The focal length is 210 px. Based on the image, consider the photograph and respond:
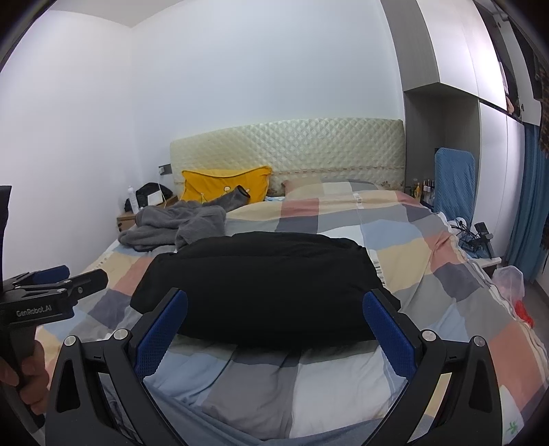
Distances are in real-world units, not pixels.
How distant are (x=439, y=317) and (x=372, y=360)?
0.688 feet

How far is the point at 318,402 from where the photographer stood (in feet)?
0.88

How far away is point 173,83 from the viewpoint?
1.31 m

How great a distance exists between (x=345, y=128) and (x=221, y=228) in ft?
3.34

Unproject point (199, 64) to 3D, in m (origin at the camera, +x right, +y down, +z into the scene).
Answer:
(-0.581, -1.307, 1.227)

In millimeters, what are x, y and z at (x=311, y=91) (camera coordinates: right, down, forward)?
(273, -955, 1234)

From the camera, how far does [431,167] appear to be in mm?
1227

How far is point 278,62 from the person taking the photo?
117.3 cm

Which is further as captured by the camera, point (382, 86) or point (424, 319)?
point (382, 86)

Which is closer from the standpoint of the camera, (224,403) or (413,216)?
(224,403)

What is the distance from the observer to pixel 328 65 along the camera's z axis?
3.702 feet

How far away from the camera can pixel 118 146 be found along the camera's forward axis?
1.36 meters

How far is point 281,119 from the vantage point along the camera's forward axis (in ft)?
4.40

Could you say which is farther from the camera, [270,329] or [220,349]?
[220,349]

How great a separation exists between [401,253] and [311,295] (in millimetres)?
473

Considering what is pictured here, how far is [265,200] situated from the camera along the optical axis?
1313 millimetres

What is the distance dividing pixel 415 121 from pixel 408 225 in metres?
0.93

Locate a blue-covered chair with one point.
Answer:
[453, 182]
